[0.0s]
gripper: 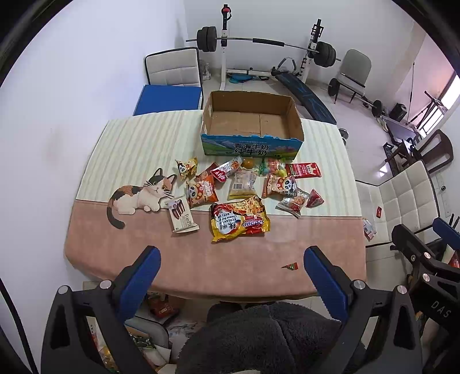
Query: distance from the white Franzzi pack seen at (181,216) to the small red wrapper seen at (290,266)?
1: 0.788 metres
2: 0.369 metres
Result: 2
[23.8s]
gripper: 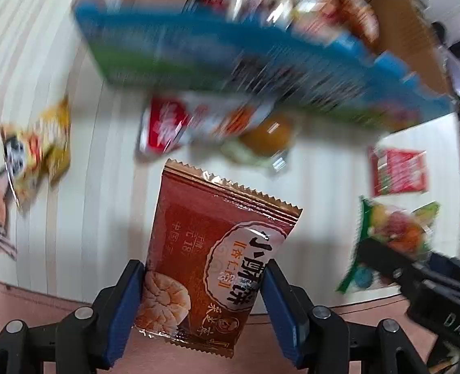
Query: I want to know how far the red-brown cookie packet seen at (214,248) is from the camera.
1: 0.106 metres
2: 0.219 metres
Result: 1
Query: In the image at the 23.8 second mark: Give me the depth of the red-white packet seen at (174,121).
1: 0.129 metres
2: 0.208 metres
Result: 2
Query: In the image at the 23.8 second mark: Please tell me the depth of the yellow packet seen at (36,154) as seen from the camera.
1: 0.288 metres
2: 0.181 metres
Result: 2
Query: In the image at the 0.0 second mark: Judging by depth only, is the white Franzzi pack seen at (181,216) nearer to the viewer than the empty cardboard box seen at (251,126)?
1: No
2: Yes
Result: 2
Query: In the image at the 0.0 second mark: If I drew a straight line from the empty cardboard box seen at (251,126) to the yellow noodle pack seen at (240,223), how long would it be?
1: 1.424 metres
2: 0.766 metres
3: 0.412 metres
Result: 3
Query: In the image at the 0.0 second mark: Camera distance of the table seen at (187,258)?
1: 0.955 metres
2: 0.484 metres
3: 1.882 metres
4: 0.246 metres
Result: 2
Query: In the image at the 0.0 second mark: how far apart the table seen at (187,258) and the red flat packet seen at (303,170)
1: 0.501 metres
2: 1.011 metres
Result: 1
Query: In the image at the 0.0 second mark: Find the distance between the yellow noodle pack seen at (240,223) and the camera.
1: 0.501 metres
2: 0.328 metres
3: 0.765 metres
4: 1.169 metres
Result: 1
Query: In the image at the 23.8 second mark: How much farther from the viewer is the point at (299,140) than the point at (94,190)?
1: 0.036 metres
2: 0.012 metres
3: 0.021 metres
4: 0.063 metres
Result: 1
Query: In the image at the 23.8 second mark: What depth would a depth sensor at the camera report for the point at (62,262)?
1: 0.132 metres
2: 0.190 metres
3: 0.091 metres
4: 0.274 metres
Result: 2
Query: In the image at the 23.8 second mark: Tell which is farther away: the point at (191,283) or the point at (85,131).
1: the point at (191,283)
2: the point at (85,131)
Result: 2
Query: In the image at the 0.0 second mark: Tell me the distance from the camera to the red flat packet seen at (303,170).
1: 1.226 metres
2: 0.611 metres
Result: 2
